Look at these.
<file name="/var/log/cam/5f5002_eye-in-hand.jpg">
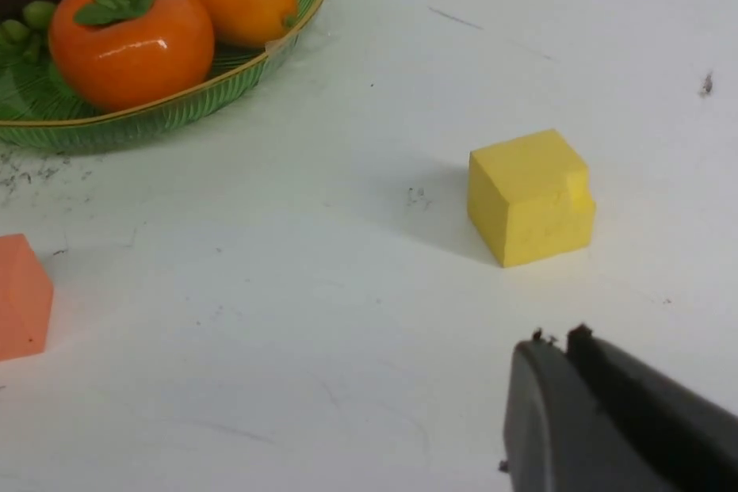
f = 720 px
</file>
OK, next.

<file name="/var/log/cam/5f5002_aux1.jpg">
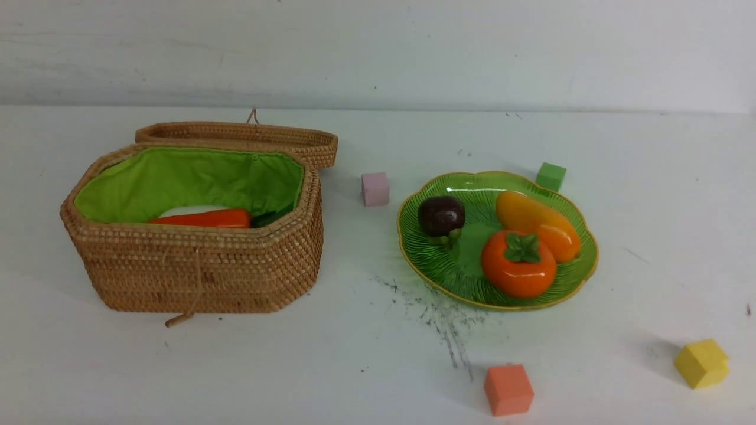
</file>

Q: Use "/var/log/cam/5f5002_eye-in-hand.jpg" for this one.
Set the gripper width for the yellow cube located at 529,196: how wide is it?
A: 4.9 cm
